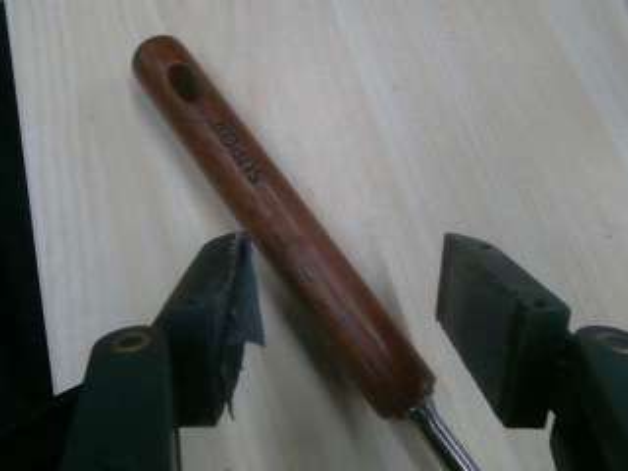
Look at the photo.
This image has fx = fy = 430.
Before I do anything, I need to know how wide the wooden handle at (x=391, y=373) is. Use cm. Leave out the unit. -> 1.6
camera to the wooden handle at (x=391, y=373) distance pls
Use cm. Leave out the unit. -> 10.3
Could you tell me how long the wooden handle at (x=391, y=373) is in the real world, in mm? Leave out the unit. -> 124
